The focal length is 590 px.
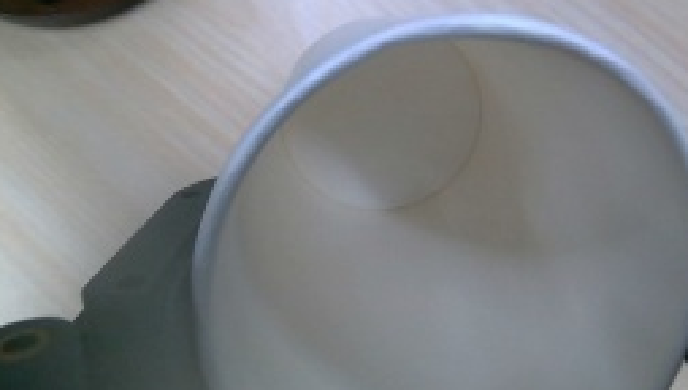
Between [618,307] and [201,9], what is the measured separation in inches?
6.20

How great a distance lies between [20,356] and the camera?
0.064 meters

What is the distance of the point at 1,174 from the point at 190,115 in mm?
63

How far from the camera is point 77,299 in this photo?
7.60 inches

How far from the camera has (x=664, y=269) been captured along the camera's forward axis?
0.080 m

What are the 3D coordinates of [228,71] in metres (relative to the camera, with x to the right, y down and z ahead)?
(-0.037, -0.040, 0.192)

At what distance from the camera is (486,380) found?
9.5cm

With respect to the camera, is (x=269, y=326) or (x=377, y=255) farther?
(x=377, y=255)

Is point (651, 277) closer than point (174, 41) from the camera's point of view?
Yes

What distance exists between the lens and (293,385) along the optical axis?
0.088 meters

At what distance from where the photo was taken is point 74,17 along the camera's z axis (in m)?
0.187

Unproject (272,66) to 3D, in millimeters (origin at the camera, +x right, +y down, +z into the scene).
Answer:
(-23, -42, 192)

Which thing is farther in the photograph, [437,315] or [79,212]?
[79,212]

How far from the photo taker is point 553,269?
101 millimetres

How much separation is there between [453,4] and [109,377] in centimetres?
15.9

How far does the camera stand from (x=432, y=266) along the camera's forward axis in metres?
0.132

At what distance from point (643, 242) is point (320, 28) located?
134 mm
